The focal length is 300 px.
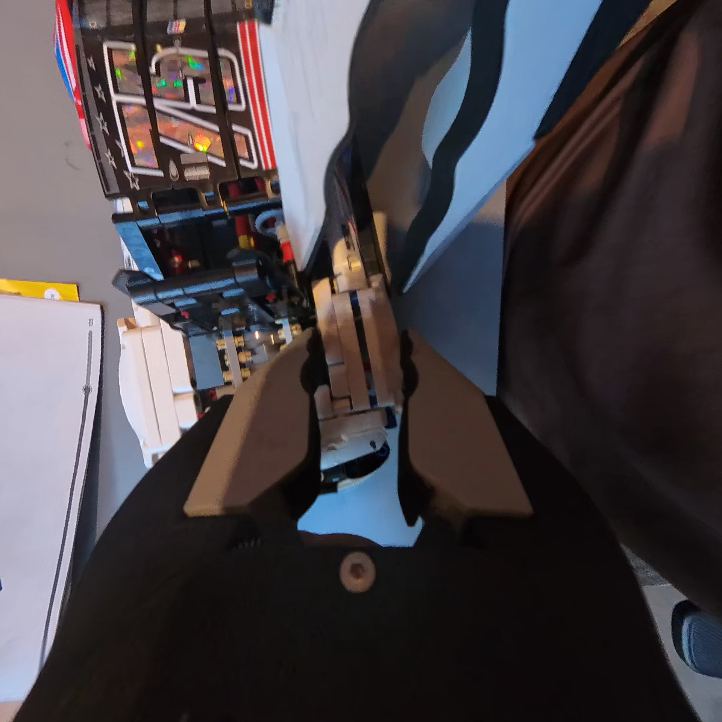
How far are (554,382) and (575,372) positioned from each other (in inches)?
0.64

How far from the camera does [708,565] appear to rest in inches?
5.87

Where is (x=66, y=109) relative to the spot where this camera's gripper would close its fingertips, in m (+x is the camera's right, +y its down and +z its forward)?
(-0.167, -0.128, 0.020)

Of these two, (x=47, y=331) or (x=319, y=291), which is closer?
(x=319, y=291)

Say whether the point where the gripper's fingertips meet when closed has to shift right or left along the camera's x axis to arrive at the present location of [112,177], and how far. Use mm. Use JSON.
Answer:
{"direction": "left", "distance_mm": 87}

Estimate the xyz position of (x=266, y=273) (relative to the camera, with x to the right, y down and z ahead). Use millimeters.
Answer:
(-32, -30, 103)

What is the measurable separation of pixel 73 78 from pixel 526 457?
189mm

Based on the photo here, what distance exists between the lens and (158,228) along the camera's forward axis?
11.3cm

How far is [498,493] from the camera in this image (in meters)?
0.066

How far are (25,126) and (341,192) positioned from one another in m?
0.192

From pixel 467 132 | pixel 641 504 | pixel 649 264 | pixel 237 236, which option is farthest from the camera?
pixel 641 504

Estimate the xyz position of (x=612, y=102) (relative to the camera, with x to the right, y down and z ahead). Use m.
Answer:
(0.144, -0.148, 0.173)

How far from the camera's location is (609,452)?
0.609ft

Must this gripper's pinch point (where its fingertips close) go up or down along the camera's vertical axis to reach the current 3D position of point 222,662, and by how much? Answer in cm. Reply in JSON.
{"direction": "down", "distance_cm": 5.6}

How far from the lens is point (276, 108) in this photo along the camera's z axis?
0.081 meters

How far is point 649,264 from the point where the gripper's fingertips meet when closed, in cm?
15.1

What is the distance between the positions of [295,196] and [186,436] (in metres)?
0.078

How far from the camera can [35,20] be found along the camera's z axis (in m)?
0.166

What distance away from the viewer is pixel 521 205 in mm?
208

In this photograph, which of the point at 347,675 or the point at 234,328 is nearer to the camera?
the point at 347,675

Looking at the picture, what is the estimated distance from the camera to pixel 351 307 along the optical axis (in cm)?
13.6

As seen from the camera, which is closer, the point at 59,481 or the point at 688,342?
the point at 688,342

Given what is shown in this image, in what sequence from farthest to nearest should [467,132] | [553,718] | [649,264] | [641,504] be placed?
[641,504], [649,264], [467,132], [553,718]

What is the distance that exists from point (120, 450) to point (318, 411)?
153 mm

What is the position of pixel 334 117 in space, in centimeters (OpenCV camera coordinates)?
(-0.7, -6.5, 8.1)

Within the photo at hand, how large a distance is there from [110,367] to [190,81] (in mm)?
164

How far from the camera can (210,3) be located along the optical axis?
4.14 inches
